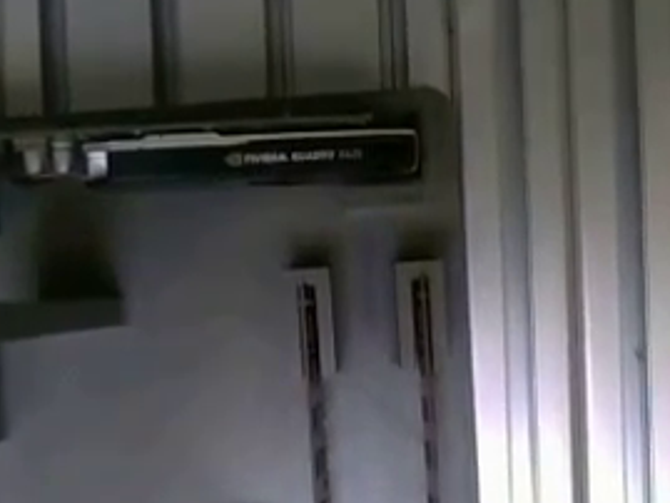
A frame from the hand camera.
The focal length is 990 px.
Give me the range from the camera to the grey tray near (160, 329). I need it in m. Depth: 0.333 meters.
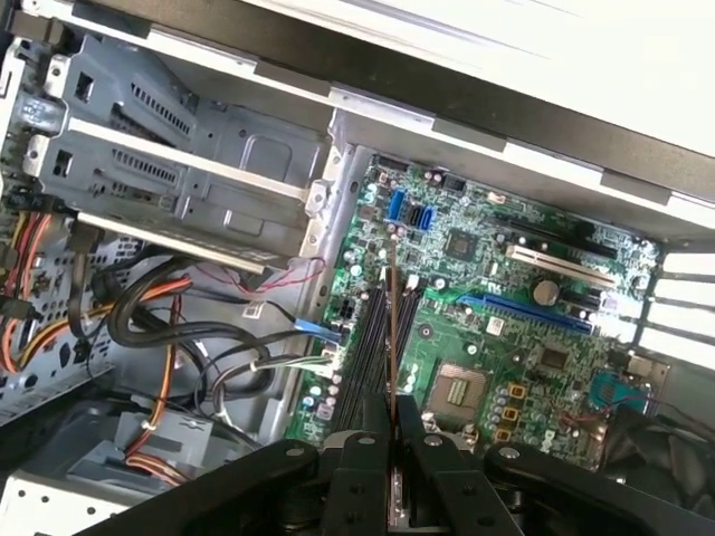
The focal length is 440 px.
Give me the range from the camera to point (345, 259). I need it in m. Depth: 0.335 meters.
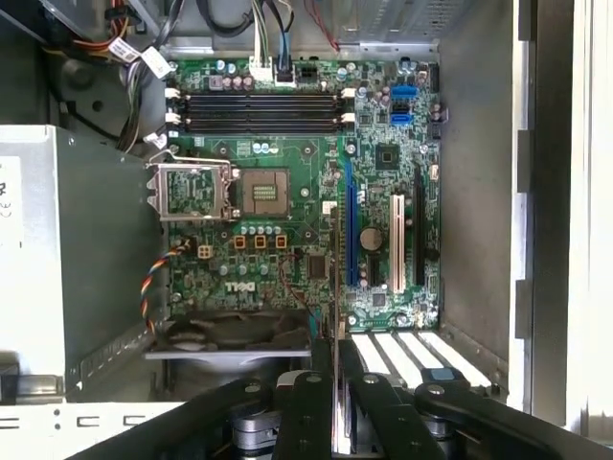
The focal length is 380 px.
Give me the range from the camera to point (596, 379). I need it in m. Depth: 0.364 meters.
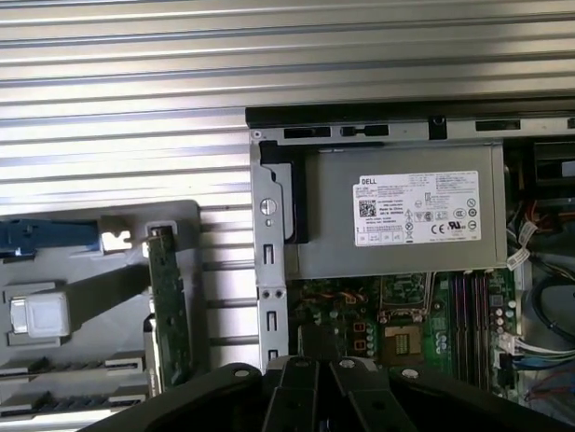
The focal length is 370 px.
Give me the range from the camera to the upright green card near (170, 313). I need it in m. Depth: 0.320 meters.
